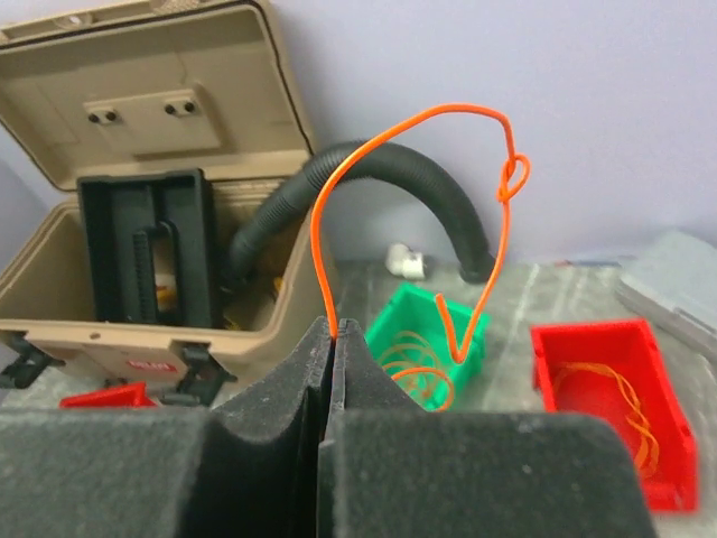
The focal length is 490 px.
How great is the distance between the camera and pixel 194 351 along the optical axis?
521mm

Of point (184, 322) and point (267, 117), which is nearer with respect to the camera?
point (267, 117)

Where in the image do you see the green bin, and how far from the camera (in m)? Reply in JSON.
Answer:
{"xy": [427, 298], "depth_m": 0.592}

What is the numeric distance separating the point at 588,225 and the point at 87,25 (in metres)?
0.641

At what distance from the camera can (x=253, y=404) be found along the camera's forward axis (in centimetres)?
8.2

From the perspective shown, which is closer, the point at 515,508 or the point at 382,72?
the point at 515,508

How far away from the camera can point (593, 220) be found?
2.057 ft

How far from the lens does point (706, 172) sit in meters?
0.535

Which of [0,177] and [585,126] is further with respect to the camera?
[0,177]

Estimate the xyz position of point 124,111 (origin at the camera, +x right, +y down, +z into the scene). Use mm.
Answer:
(-302, -204, 622)

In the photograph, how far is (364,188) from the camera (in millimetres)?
662

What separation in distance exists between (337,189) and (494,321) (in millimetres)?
276

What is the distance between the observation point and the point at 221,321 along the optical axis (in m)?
0.660

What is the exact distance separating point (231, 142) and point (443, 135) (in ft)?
0.925

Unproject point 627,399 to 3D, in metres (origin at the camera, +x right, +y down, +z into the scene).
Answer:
(0.297, 0.144, 0.534)

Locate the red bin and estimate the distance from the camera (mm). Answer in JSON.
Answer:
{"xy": [588, 327], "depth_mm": 520}

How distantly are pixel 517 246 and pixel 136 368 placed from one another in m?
0.552

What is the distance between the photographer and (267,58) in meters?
0.545

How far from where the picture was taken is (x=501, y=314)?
649mm
